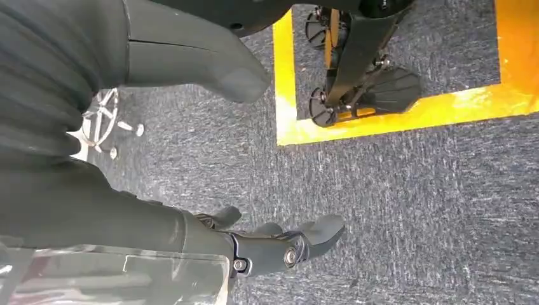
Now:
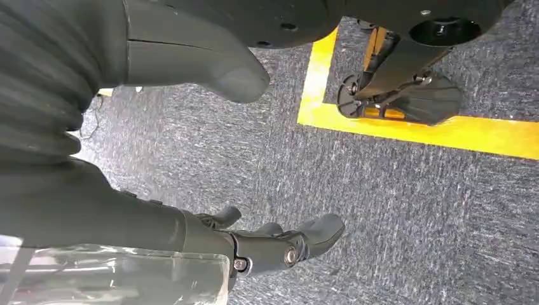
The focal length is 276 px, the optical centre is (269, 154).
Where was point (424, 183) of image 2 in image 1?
[412, 167]
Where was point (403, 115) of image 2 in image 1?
[374, 110]
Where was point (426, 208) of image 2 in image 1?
[422, 190]
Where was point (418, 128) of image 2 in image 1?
[390, 118]
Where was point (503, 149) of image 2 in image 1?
[471, 115]
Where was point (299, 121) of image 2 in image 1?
[279, 143]
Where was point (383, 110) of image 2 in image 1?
[354, 111]
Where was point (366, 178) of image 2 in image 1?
[358, 179]
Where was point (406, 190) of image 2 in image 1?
[398, 178]
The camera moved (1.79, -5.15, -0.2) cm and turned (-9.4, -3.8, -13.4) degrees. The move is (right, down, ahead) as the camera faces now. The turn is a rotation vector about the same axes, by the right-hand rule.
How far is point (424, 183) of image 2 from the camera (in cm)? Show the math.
Same point in image 1: (412, 167)
Lens distortion: small
Corrected for the turn = (412, 167) rotated by (9.4, 3.8, 13.4) degrees = (433, 158)
Shift in y = 158 - 183 = -25 px
Pixels from centre = 158 - 154 = 4 px
Depth = (focal length * move down - pixels from centre * move ahead) / shift = (276 * (-5.15) - 4 * (-0.2)) / (-25) = (-1421.4 - (-0.8)) / (-25) = -1420.6 / (-25) = 56.8 cm
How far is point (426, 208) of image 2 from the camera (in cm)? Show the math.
Same point in image 1: (422, 190)
Lens distortion: small
Corrected for the turn = (422, 190) rotated by (9.4, 3.8, 13.4) degrees = (436, 183)
Shift in y = 183 - 208 = -25 px
Pixels from centre = 183 - 154 = 29 px
Depth = (focal length * move down - pixels from centre * move ahead) / shift = (276 * (-5.15) - 29 * (-0.2)) / (-25) = (-1421.4 - (-5.8)) / (-25) = -1415.6 / (-25) = 56.6 cm
